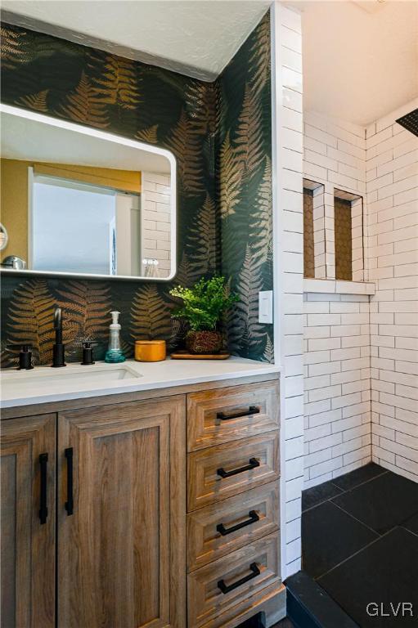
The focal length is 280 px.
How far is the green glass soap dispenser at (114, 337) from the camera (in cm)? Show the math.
Edges: (115, 311), (114, 363)
True span ≈ 24.5 cm
Span in pixels = √((115 - 114)² + (363 - 311)²) = 52 px
Depth = focal length · true span / span in pixels = 280 · 24.5 / 52 = 131.9 cm
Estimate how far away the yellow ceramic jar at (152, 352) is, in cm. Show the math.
Edges: (134, 351), (166, 351)
True span ≈ 15.1 cm
Span in pixels = 166 - 134 = 32 px
Depth = focal length · true span / span in pixels = 280 · 15.1 / 32 = 132.1 cm
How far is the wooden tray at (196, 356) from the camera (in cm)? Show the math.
Edges: (170, 355), (229, 356)
True span ≈ 28.2 cm
Span in pixels = √((229 - 170)² + (356 - 355)²) = 59 px
Depth = focal length · true span / span in pixels = 280 · 28.2 / 59 = 133.8 cm
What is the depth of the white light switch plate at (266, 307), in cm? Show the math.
Edges: (265, 290), (265, 324)
True span ≈ 14.7 cm
Span in pixels = 324 - 290 = 34 px
Depth = focal length · true span / span in pixels = 280 · 14.7 / 34 = 121.1 cm
